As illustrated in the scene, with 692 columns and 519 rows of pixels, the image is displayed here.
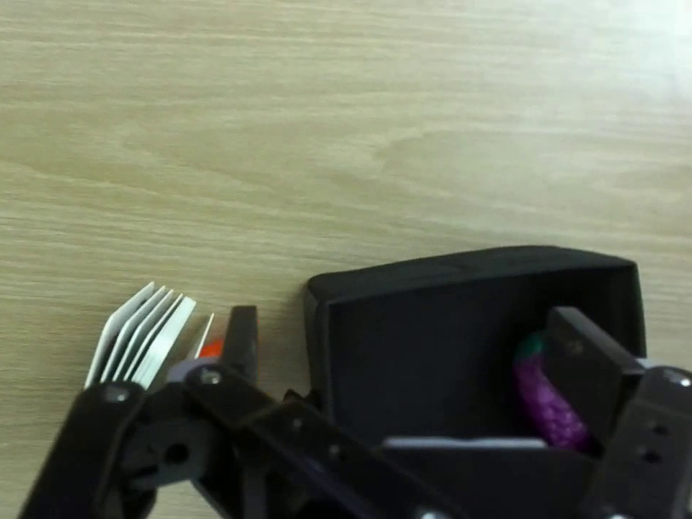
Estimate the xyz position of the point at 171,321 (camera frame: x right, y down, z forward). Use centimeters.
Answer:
(-10.1, 3.5, 29.7)

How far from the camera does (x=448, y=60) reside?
12.41 inches

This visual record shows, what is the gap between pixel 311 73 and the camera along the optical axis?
11.90 inches

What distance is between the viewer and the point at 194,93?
292mm

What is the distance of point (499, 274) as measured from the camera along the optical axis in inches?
10.69

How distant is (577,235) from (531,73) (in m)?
0.104

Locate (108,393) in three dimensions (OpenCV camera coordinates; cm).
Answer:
(-4.7, 2.7, 10.2)

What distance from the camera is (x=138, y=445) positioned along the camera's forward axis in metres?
0.098

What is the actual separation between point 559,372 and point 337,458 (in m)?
0.096

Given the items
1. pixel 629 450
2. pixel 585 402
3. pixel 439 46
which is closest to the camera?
pixel 629 450

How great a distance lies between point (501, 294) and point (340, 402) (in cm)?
12.1

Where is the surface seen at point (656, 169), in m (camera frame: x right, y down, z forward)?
(0.193, -0.056, 0.348)

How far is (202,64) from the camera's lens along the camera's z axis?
29.1 cm

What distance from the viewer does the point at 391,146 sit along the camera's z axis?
317 mm

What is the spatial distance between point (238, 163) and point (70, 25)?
0.378ft

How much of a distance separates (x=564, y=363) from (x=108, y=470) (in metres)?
0.122

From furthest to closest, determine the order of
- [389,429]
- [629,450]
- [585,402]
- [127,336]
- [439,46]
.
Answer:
[389,429] > [439,46] > [127,336] > [585,402] > [629,450]

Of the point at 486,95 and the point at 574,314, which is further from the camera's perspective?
the point at 486,95

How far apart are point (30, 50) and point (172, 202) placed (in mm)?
109

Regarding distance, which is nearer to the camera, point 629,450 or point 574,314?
point 629,450

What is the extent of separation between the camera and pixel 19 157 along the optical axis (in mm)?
281

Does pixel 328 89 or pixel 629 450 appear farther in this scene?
pixel 328 89

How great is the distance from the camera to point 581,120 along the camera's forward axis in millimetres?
335
